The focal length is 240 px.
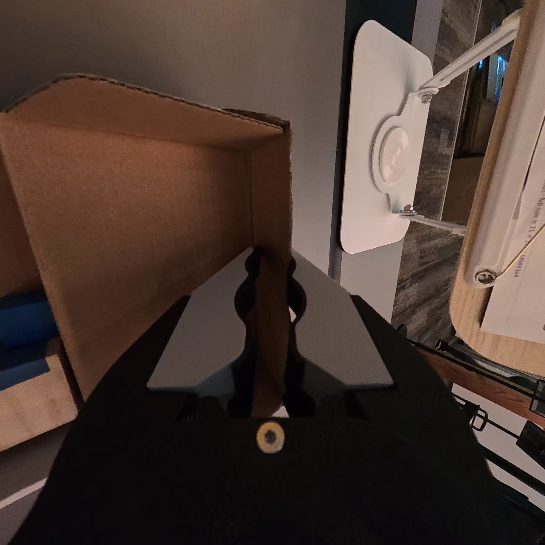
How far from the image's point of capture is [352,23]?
0.21m

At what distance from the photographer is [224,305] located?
0.09 meters

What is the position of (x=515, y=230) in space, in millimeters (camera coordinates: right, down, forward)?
(162, -28, 159)

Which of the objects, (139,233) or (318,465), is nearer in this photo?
(318,465)

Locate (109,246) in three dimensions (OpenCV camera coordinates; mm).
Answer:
(-72, -12, 107)

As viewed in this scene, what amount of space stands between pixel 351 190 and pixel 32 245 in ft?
0.86

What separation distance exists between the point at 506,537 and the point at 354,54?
30.6cm

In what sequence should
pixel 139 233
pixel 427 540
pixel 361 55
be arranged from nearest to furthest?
pixel 427 540 < pixel 139 233 < pixel 361 55

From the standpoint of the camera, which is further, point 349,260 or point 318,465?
point 349,260

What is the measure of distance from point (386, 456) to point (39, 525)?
0.06 m

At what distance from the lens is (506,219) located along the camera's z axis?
0.15 meters

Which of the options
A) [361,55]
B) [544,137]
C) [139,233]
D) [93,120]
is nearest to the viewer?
[93,120]

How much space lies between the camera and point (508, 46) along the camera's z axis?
2.27 metres

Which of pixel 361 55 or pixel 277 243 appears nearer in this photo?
pixel 277 243

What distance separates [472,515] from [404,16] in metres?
0.39

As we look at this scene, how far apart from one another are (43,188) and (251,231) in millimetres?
95

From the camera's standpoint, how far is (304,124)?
211 mm

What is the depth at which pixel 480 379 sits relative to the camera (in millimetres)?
2200

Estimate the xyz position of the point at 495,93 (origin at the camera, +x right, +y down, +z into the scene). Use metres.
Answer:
(1.866, -1.501, 1.985)

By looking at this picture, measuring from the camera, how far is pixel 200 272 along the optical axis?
0.14 metres

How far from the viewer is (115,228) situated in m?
0.11

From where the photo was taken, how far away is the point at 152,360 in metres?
0.07

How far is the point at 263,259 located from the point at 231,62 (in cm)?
13.8
